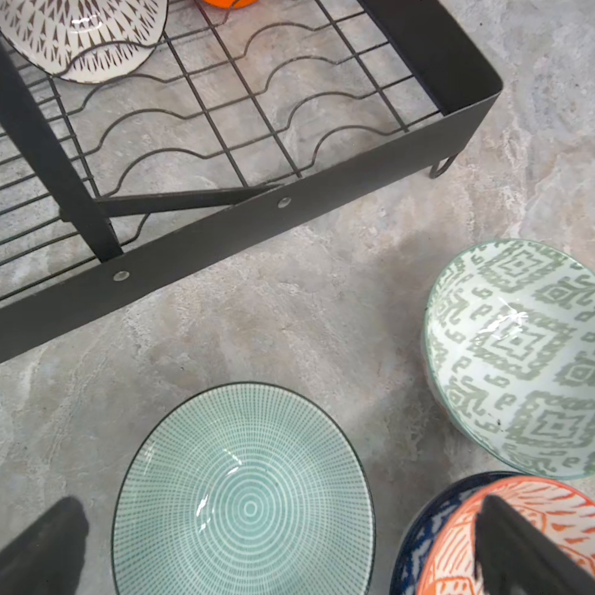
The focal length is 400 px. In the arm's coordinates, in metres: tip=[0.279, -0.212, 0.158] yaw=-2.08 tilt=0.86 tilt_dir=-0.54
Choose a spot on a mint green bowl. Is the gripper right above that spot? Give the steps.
Mint green bowl: at (243, 509)
Going straight down, the gripper lands at: (267, 490)
Error right in the image ≈ -0.013 m
Error up in the image ≈ -0.009 m
Image right, in the arm's axes = (cos(yaw), sin(yaw)) = (cos(-2.08), sin(-2.08)) = (-0.487, -0.873)
Image up, in the arm's axes = (-sin(yaw), cos(yaw)) = (0.873, -0.487)
Move = error right × image right + error up × image up = -0.013 × (-0.487, -0.873) + (-0.009) × (0.873, -0.487) = (-0.002, 0.016) m
New position = tip + move = (0.279, -0.212) + (-0.002, 0.016) = (0.277, -0.196) m
Length of the move = √((-0.002)² + 0.016²) = 0.016 m
Lined up (within 0.02 m)? 0.016 < 0.02, so yes
